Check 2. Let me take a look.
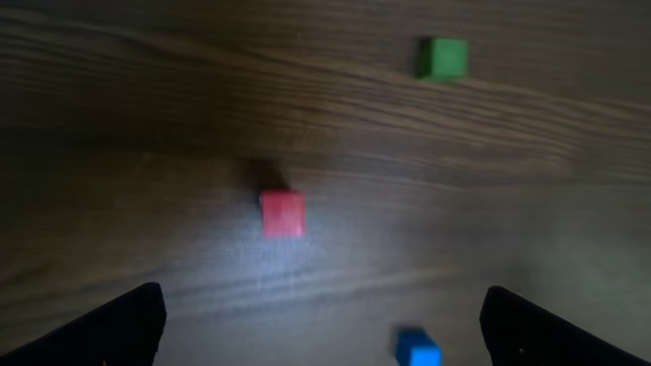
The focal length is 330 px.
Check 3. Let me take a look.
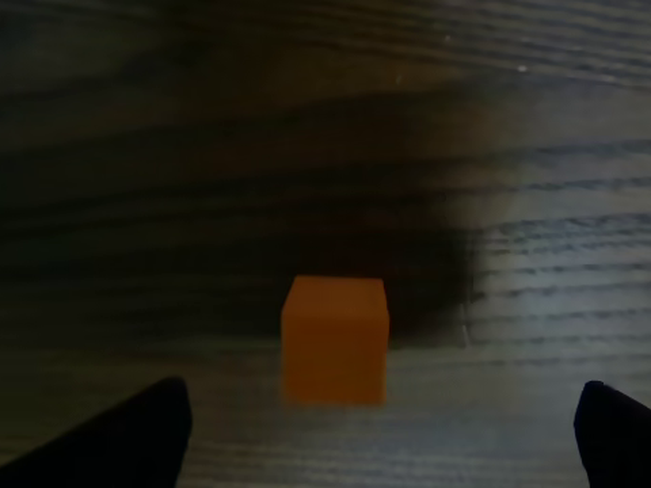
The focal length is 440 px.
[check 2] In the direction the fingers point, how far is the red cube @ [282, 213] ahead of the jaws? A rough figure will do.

10 cm.

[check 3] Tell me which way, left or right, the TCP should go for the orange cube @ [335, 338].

Left.

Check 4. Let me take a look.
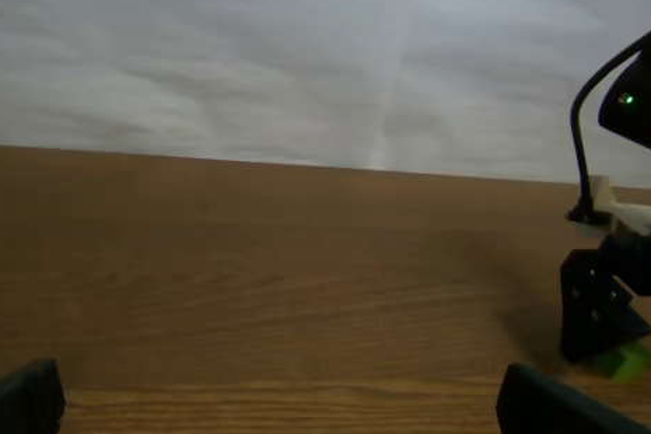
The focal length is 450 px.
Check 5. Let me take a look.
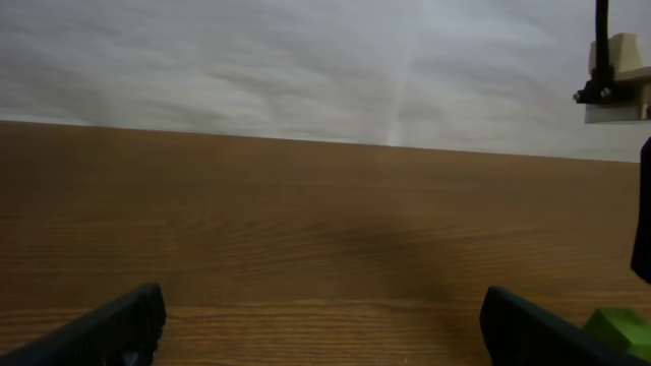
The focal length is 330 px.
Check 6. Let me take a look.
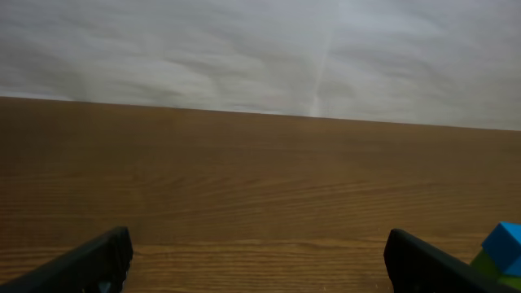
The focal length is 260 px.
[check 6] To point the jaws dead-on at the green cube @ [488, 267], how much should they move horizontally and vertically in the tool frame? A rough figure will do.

Right: 19 cm, then down: 11 cm.

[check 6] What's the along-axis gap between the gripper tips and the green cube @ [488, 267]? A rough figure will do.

8 cm.

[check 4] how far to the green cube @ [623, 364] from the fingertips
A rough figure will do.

38 cm.

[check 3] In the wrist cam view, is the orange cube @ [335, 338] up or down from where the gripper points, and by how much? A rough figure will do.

Up: 1 cm.

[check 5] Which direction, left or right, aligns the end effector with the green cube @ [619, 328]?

Right.

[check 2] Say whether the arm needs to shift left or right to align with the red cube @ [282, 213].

Left.

